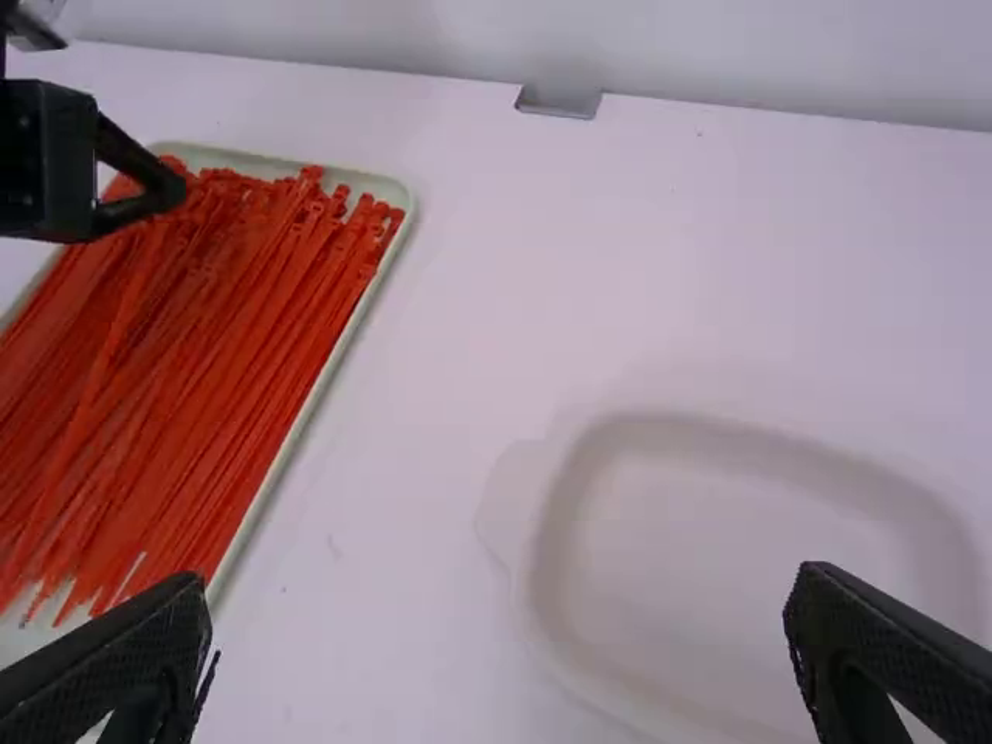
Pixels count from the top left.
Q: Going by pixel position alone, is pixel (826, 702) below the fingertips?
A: yes
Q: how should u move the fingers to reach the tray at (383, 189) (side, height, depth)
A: left 0.086 m, up 0.003 m and forward 0.390 m
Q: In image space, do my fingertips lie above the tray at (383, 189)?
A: no
